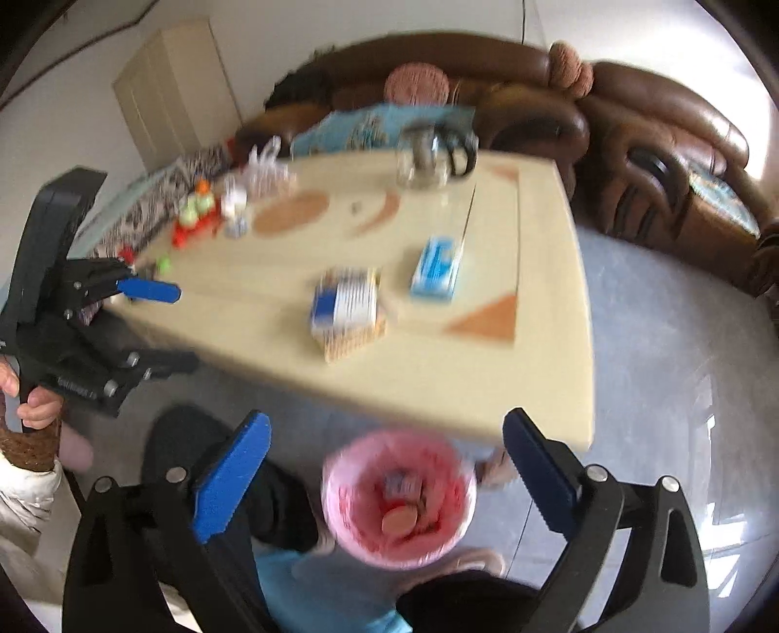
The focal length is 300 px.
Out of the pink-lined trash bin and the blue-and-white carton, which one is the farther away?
pink-lined trash bin
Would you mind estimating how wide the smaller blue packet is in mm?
62
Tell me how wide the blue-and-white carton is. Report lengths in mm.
95
